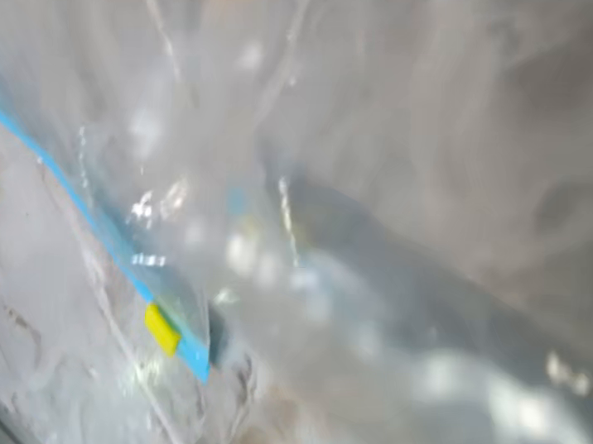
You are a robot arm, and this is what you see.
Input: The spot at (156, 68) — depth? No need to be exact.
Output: Roughly 14 centimetres.
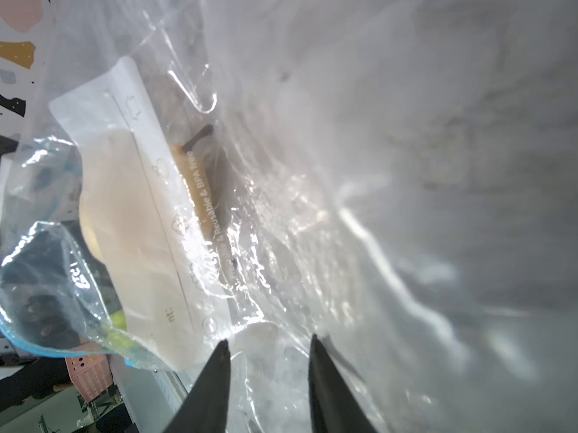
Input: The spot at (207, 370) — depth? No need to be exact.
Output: Roughly 7 centimetres.
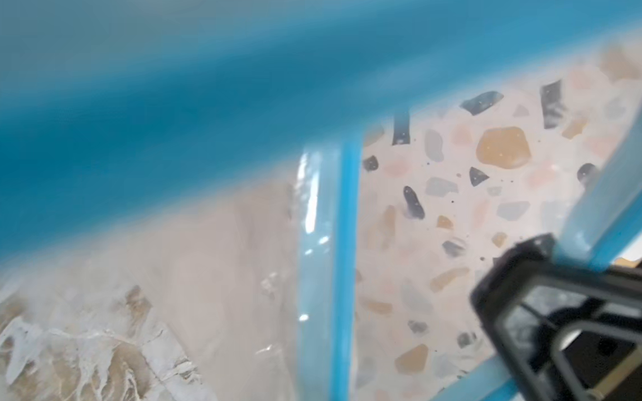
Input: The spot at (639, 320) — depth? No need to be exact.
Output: Roughly 8 centimetres.
